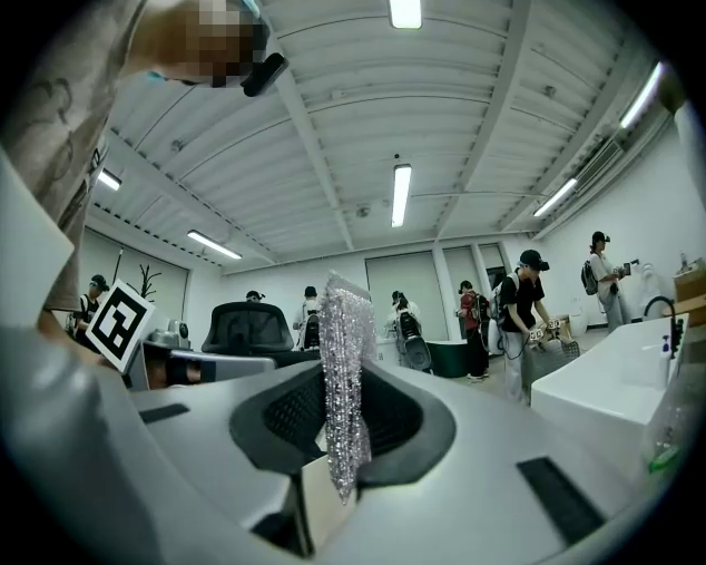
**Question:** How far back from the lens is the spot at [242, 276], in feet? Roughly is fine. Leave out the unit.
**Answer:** 13

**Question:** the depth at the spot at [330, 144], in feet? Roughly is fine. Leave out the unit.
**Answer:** 5

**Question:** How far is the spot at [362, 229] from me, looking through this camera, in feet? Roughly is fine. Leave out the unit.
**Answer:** 10

